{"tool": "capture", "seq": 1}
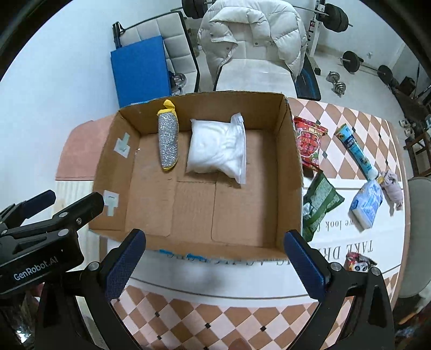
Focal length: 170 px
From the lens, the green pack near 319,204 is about 9.8 inches away.
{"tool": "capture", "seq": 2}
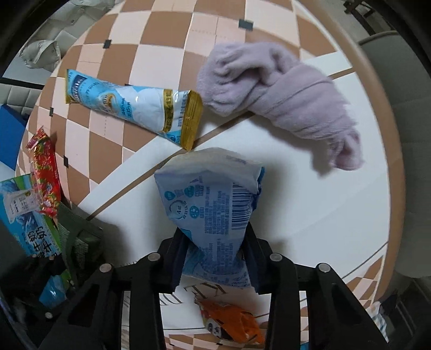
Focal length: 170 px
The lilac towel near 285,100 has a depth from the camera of 3.0 inches.
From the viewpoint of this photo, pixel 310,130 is 3.2 inches away.
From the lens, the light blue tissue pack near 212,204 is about 3.3 inches away.
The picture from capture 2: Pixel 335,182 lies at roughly 4.2 inches from the camera.
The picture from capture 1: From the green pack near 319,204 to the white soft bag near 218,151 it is 7.9 inches.
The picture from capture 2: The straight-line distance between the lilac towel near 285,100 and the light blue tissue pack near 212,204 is 2.7 inches.
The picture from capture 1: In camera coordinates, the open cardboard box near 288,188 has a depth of 9.2 inches.
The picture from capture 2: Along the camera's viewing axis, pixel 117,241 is 5.4 inches out.
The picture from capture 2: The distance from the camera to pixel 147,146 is 4.4 inches.
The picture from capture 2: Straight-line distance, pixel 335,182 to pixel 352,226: 2.1 inches.
